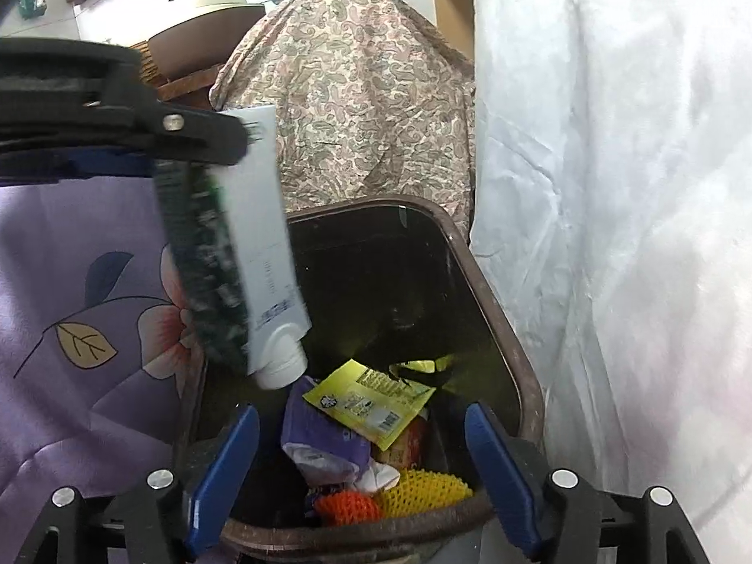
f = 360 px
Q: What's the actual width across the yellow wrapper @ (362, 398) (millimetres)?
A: 105 millimetres
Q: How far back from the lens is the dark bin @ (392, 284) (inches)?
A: 15.6 inches
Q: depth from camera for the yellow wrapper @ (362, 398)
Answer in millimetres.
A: 400 millimetres
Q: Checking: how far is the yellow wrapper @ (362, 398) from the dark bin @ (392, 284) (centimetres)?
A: 13.2 centimetres
